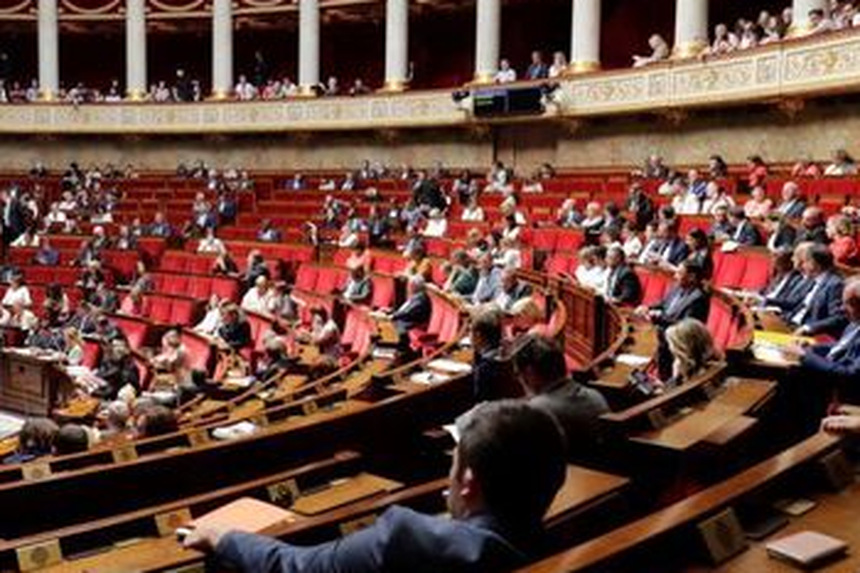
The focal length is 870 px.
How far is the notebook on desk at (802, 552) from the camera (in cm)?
191.1
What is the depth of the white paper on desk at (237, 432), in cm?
400.4
